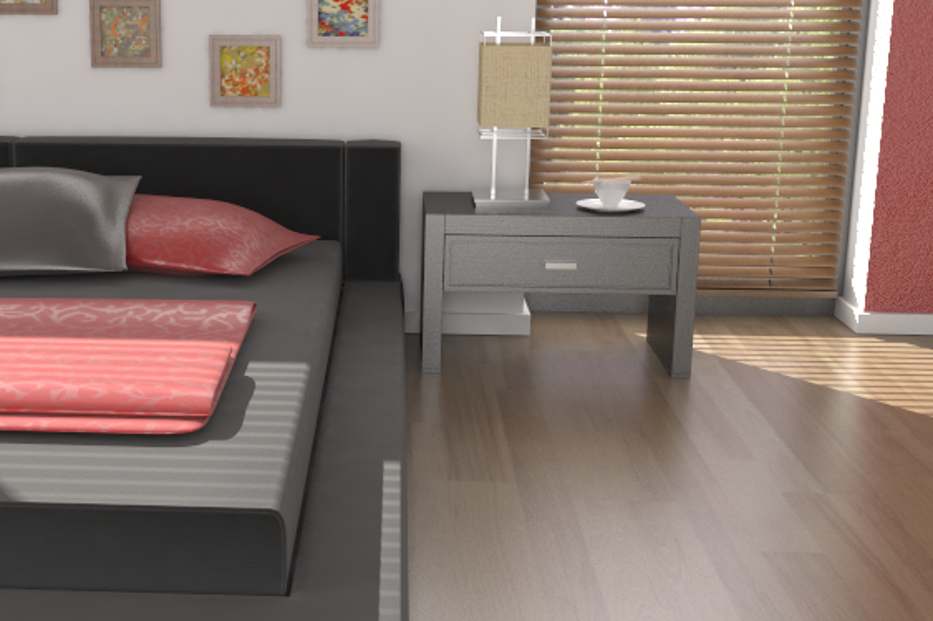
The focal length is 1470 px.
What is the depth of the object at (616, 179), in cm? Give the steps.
Edge pixels: (591, 179), (640, 178)
Physical size ≈ 12.8 cm
Apparent size = √((640 − 591)² + (179 − 178)²) = 49 px
Depth = focal length × physical size / apparent size = 1470 × 12.8 / 49 = 384.0 cm
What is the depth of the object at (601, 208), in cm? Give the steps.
Edge pixels: (575, 204), (644, 207)
Physical size ≈ 18.3 cm
Apparent size = √((644 − 575)² + (207 − 204)²) = 69 px
Depth = focal length × physical size / apparent size = 1470 × 18.3 / 69 = 389.9 cm
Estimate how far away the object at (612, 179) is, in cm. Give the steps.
Edge pixels: (590, 180), (640, 179)
Physical size ≈ 13.0 cm
Apparent size = √((640 − 590)² + (180 − 179)²) = 50 px
Depth = focal length × physical size / apparent size = 1470 × 13.0 / 50 = 382.2 cm
